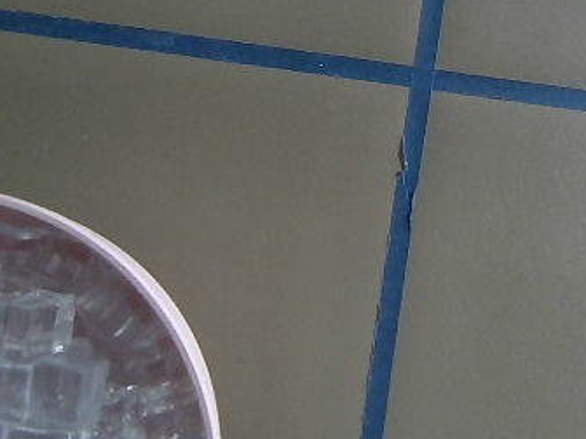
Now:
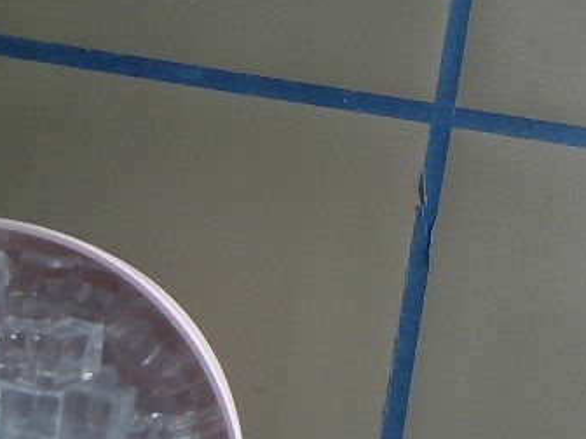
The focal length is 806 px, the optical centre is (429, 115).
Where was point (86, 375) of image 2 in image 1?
[57, 347]
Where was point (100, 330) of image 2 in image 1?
[70, 301]
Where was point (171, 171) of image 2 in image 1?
[144, 140]
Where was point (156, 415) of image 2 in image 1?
[131, 387]
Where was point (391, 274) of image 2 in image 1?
[372, 241]
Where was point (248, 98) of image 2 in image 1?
[221, 64]
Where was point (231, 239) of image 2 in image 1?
[207, 209]
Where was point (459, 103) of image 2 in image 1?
[439, 65]
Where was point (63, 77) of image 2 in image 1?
[31, 46]
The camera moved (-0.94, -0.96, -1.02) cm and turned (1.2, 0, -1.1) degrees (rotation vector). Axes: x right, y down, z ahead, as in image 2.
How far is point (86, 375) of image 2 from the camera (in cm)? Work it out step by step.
Same point in image 1: (57, 347)
Lens distortion: small
Without the rotation = (57, 347) rotated by (-1.2, 0, 1.1) degrees = (50, 358)
Shift in x = 50 - 86 = -36 px
Pixels from centre = 50 - 429 = -379 px
Depth = (focal length · move right - pixels from centre · move ahead) / shift = (806 · (-0.94) - (-379) · (-1.02)) / (-36) = (-757.64 - 386.58) / (-36) = -1144.22 / (-36) = 31.8 cm
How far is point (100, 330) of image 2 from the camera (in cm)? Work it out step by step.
Same point in image 1: (70, 301)
Lens distortion: small
Without the rotation = (70, 301) rotated by (-1.2, 0, 1.1) degrees = (65, 312)
Shift in x = 65 - 100 = -35 px
Pixels from centre = 65 - 429 = -364 px
Depth = (focal length · move right - pixels from centre · move ahead) / shift = (806 · (-0.94) - (-364) · (-1.02)) / (-35) = (-757.64 - 371.28) / (-35) = -1128.92 / (-35) = 32.3 cm
